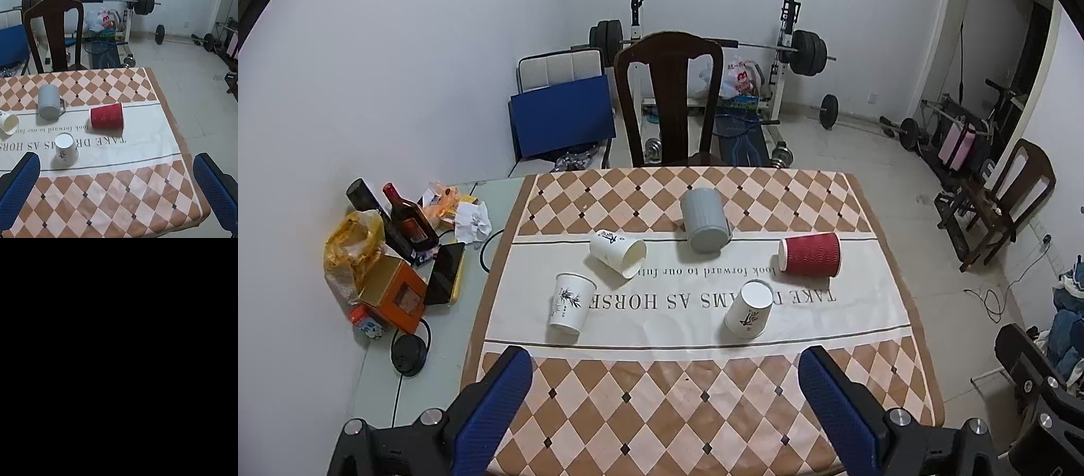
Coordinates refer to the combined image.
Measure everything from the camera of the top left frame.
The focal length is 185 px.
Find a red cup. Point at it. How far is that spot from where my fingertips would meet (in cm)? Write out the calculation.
Where the fingertips would meet: at (117, 151), depth ≈ 12.9 cm
Red cup: at (107, 115), depth ≈ 56.2 cm
Forward = object depth - fingertip depth = 56.2 - 12.9 = 43.3 cm
Right of the fingertips ≈ -2.9 cm
Down from the fingertips ≈ 1.1 cm
Straight-line distance = √(forward² + right² + down²) = √(43.3² + (-2.9)² + 1.1²) = 43.4 cm
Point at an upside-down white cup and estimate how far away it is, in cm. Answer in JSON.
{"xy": [67, 148], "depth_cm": 45.2}
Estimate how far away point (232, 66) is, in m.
2.284
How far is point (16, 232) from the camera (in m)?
0.332
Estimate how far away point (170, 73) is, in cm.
205.9
